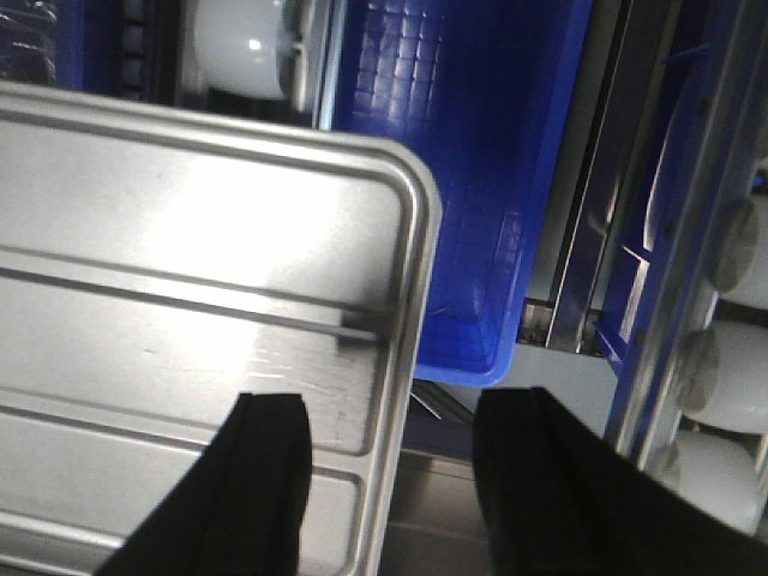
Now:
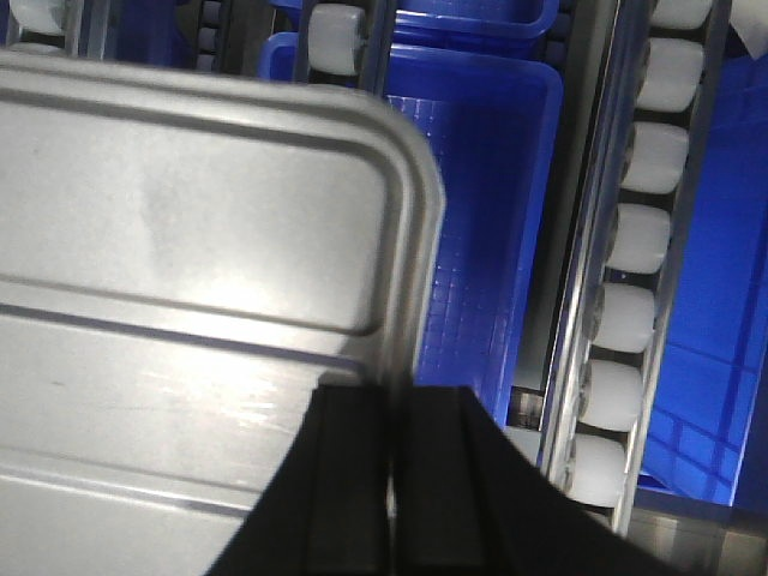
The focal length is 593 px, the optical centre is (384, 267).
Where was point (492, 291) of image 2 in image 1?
[499, 190]
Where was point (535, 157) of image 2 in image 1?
[564, 21]
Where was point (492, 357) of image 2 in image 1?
[498, 267]
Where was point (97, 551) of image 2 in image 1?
out of view
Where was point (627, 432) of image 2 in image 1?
out of view
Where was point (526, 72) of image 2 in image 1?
out of view
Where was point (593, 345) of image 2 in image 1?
[731, 302]
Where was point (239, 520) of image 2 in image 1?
out of view
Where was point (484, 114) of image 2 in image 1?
out of view
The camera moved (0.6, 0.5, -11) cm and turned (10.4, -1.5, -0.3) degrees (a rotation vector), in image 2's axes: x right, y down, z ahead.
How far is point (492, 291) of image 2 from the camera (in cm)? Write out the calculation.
Same point in image 1: (499, 190)
Lens distortion: small
Without the rotation = (499, 190) rotated by (-10.4, 1.5, 0.3) degrees = (515, 299)
Parallax in x = 515 - 492 = 23 px
Pixels from centre = 515 - 384 = 131 px
Depth = (focal length · move right - pixels from centre · move ahead) / parallax = (593 · 0.6 - 131 · (-11)) / 23 = (355.8 - (-1441)) / 23 = 1796.8 / 23 = 78.1 cm
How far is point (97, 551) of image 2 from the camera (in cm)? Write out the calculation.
Same point in image 1: out of view, so can't triangulate
Depth by eye ≈ 14.9 cm
